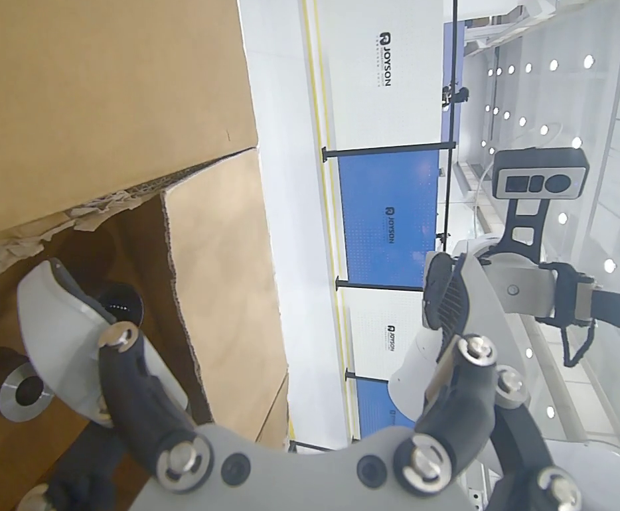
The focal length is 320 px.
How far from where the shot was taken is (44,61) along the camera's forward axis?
0.087 meters

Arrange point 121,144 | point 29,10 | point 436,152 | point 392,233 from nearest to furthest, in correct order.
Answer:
point 29,10 < point 121,144 < point 436,152 < point 392,233

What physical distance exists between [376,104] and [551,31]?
4994mm

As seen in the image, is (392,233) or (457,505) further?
(392,233)

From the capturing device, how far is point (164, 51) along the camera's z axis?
13.2 cm

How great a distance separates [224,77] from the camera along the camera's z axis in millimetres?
179

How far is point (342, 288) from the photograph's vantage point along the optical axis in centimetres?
372.9

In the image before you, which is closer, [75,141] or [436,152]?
[75,141]

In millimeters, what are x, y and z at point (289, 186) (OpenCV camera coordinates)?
(-157, -514, 2372)

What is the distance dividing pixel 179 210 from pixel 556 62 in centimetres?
727.3

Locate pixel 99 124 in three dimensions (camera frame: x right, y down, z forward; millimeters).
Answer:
(-74, -46, 107)

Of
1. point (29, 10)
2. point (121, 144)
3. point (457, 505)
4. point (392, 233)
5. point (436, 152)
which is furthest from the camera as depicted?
point (392, 233)

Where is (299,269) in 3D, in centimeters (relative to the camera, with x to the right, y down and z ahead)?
(-9.1, 11.7, 262.3)

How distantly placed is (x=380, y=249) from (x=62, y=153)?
336.3cm

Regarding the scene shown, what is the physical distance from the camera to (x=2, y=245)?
0.314 ft

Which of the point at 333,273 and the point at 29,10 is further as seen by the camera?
the point at 333,273

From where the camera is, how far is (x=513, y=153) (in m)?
0.266

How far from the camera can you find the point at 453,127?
260.3 cm

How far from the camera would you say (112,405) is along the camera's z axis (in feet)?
0.217

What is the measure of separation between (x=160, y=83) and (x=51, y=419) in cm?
27.6

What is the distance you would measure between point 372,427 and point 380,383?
2.421 feet

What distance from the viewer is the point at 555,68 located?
5.112m

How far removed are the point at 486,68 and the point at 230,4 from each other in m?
7.346
